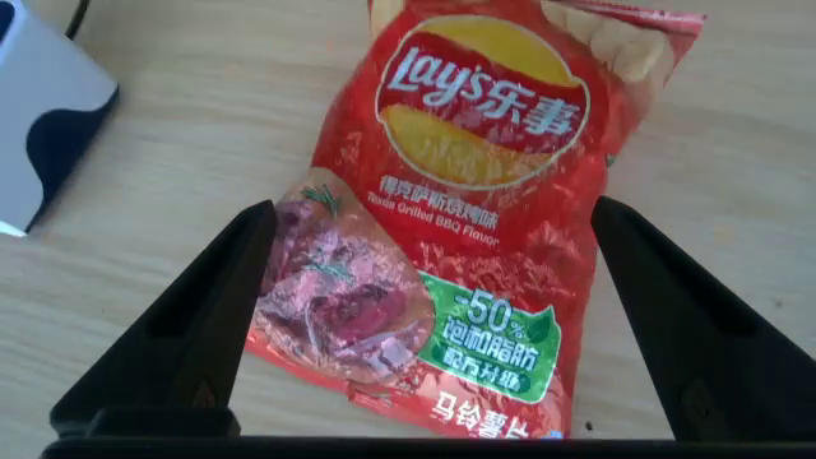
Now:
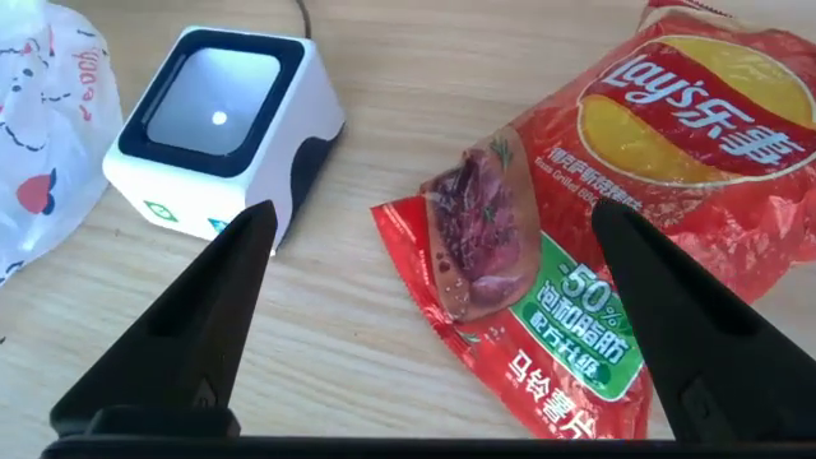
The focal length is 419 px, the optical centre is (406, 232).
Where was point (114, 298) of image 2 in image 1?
out of view
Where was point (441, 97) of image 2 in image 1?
[226, 59]
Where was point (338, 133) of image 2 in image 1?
[107, 102]
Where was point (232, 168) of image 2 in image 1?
out of view
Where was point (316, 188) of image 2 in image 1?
[86, 161]
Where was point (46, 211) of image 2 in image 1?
out of view
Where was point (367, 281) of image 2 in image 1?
[124, 258]
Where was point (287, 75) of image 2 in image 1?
out of view
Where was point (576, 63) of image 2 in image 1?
[365, 20]
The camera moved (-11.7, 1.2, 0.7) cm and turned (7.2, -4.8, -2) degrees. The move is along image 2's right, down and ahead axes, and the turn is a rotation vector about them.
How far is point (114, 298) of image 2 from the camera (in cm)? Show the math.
Match in image 1: out of view, so can't triangulate
Estimated depth ≈ 25.3 cm
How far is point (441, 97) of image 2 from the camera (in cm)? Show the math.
Match in image 1: (226, 59)
Lens distortion: small
Without the rotation = (226, 59) rotated by (-7.2, 4.8, 2) degrees = (278, 117)
Parallax in x = 278 - 441 = -163 px
Pixels from centre = 278 - 406 = -128 px
Depth = (focal length * move right - pixels from centre * move ahead) / parallax = (419 * (-11.7) - (-128) * 0.7) / (-163) = (-4902.3 - (-89.6)) / (-163) = -4812.7 / (-163) = 29.5 cm
